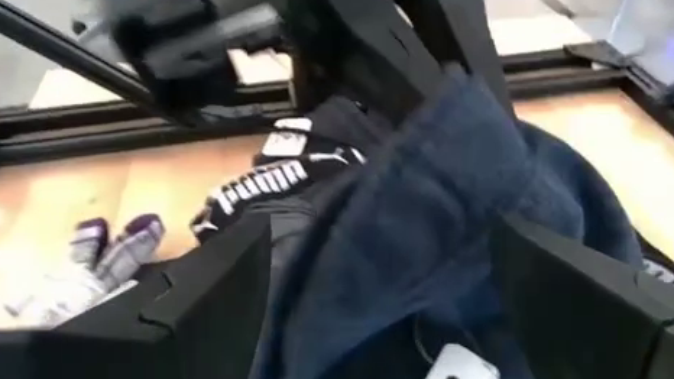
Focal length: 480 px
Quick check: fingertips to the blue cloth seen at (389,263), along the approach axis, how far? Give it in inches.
0.5 in

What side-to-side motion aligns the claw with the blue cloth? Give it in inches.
Right by 0.1 in

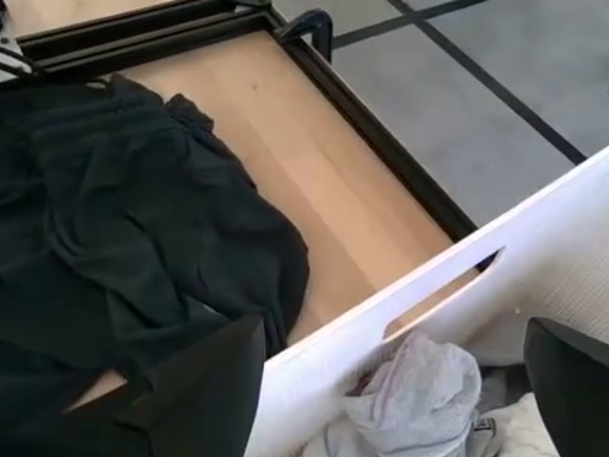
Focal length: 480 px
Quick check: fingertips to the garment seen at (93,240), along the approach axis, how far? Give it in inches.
10.4 in

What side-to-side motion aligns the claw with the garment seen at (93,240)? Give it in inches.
Left by 8.7 in

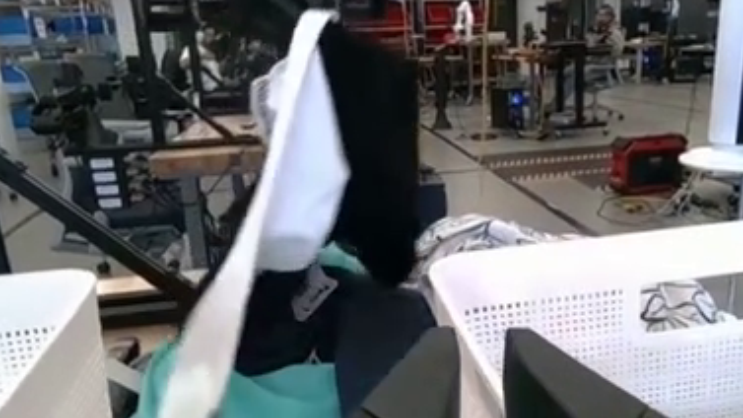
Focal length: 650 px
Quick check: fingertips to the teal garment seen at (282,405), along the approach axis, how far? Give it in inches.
10.9 in

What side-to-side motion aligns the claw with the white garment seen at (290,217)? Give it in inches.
Left by 3.5 in

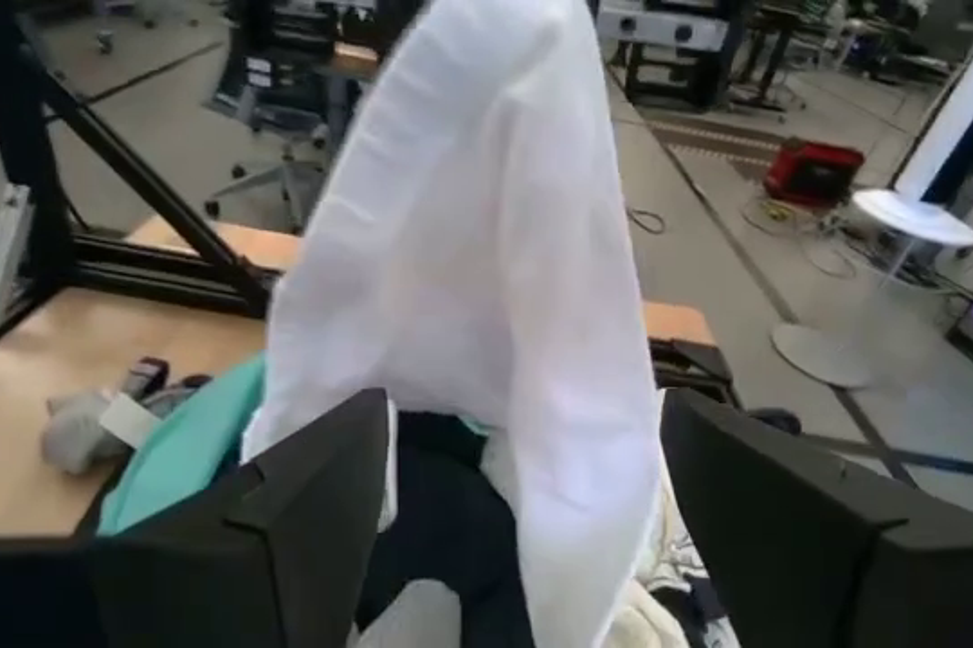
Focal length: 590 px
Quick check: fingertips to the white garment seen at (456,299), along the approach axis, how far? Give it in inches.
1.8 in

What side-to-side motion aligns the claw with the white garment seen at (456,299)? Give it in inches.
Left by 0.6 in

